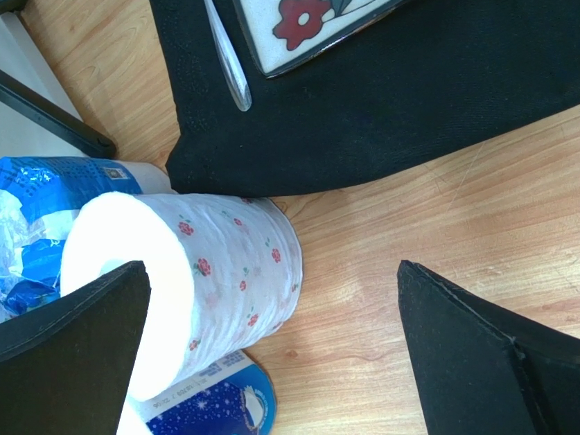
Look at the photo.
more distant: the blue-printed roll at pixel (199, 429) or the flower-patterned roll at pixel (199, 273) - the blue-printed roll
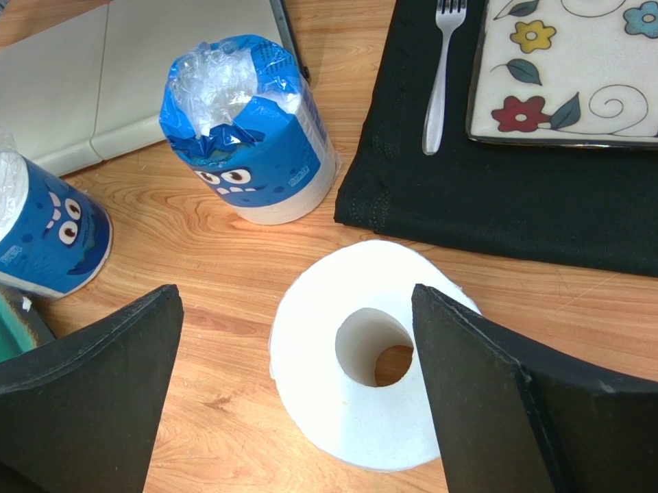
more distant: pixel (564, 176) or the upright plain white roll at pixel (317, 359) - pixel (564, 176)
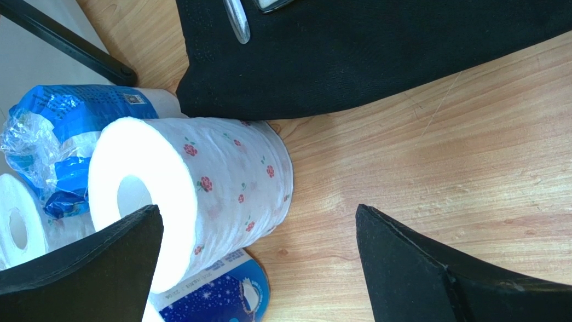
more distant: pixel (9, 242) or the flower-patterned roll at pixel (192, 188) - pixel (9, 242)
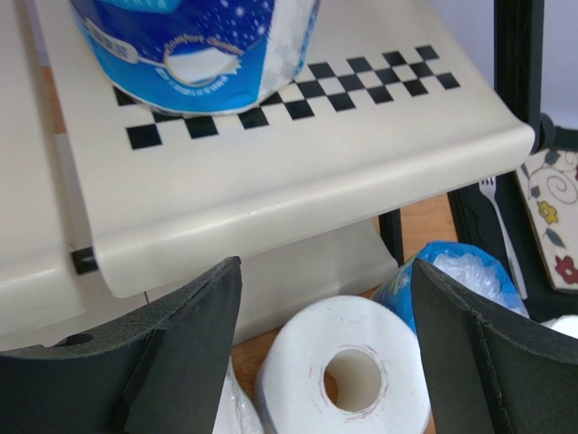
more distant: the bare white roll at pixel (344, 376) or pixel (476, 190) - pixel (476, 190)
